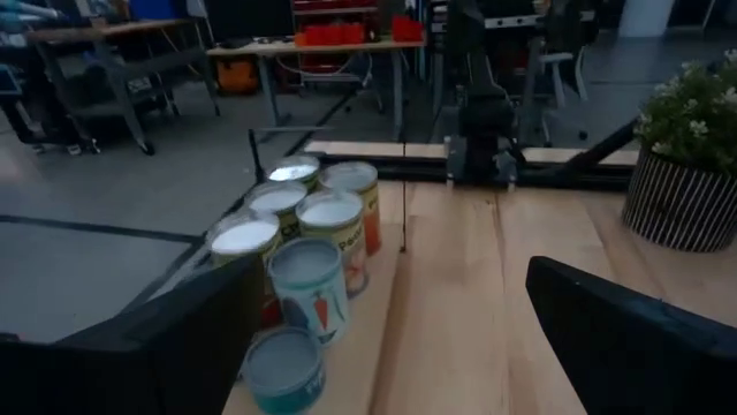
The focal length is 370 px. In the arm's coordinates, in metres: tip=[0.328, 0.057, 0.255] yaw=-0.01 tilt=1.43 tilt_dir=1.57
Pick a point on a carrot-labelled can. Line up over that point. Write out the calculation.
Carrot-labelled can: at (308, 287)
Where the gripper would land: below the image
Error right in the image ≈ -0.071 m
Error up in the image ≈ 0.153 m
Image right, in the arm's axes = (cos(yaw), sin(yaw)) = (cos(-0.01), sin(-0.01)) = (1.000, -0.010)
Image up, in the arm's axes = (-sin(yaw), cos(yaw)) = (0.010, 1.000)
Move = error right · image right + error up · image up = -0.071 · (1.000, -0.010) + 0.153 · (0.010, 1.000) = (-0.069, 0.154) m
Target = tip + move = (0.328, 0.057) + (-0.069, 0.154) = (0.259, 0.211) m
Distance to move = √((-0.069)² + 0.154²) = 0.169 m
Lined up before the move (within 0.02 m)? 0.169 ≥ 0.02, so no
